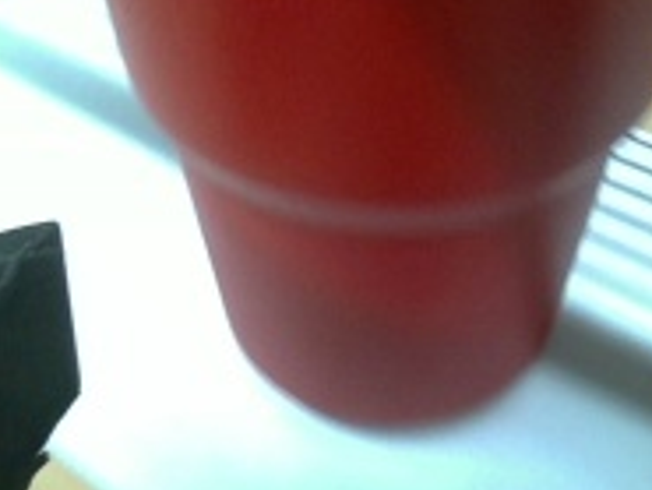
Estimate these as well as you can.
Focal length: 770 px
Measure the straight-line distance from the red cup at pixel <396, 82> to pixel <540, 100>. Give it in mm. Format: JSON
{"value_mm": 19}
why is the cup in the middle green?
it's not green, it's red.
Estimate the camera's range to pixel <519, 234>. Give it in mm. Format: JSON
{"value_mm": 114}
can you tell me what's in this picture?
it's a blurry close-up of the lower part of a red cup on a bright white surface, with a dark object at the left edge and some thin dark lines on the right.
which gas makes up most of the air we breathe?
nitrogen
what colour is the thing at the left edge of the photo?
it's black, or a very dark grey.
